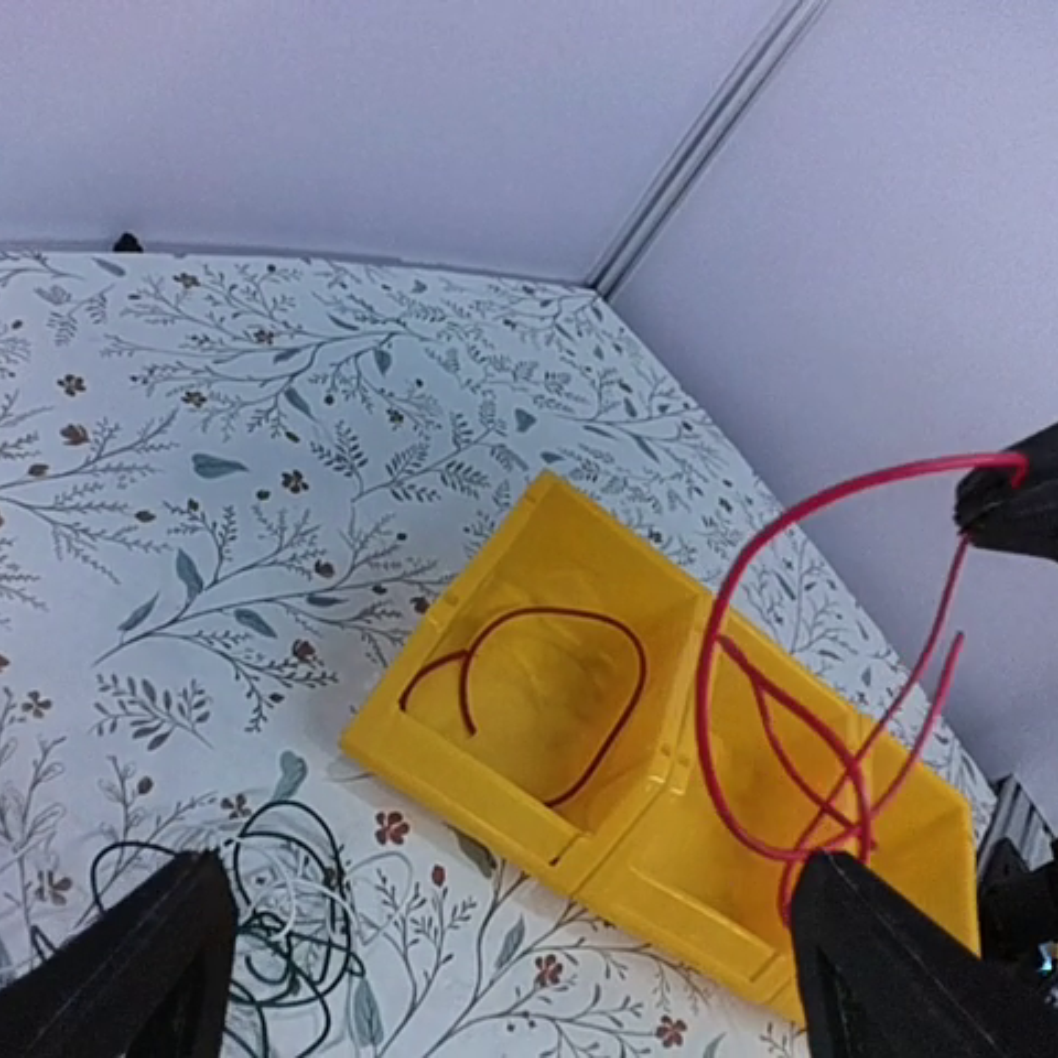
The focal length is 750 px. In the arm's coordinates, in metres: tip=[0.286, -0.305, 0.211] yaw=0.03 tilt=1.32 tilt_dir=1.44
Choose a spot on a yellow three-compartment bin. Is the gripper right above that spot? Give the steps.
Yellow three-compartment bin: pixel (638, 847)
Going straight down, the gripper lands at: (221, 1028)
Error right in the image ~ 0.148 m
Error up in the image ~ 0.089 m
Image right, in the arm's axes = (cos(yaw), sin(yaw)) = (cos(0.03), sin(0.03)) = (1.000, 0.030)
Image up, in the arm's axes = (-sin(yaw), cos(yaw)) = (-0.030, 1.000)
Move = error right * image right + error up * image up = 0.148 * (1.000, 0.030) + 0.089 * (-0.030, 1.000) = (0.145, 0.093) m
New position = tip + move = (0.286, -0.305) + (0.145, 0.093) = (0.431, -0.212) m
Distance to move = sqrt(0.145**2 + 0.093**2) = 0.172 m
Lined up (within 0.02 m)? 0.172 >= 0.02, so no
